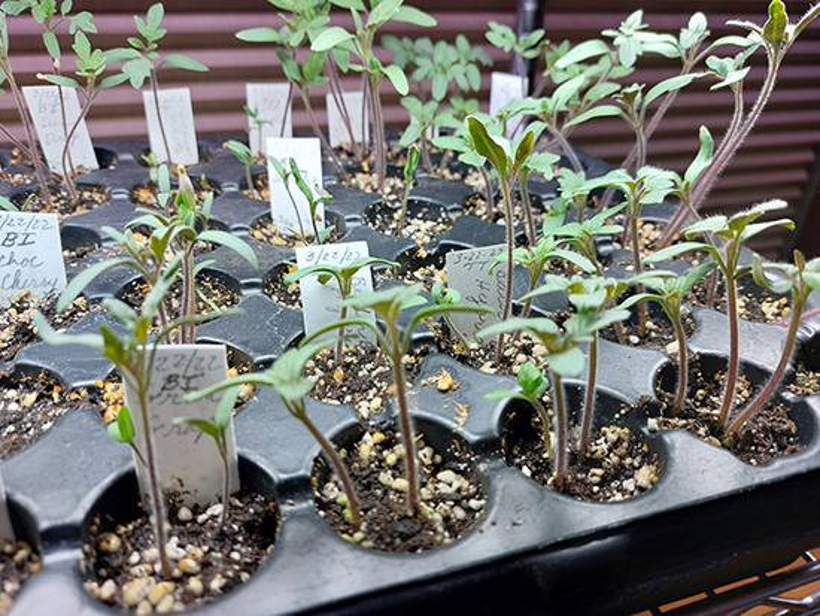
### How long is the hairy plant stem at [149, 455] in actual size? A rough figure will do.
close to 6 cm

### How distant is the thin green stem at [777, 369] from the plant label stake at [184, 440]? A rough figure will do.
I'd say 18 cm.

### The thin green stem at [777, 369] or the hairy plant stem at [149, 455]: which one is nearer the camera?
the hairy plant stem

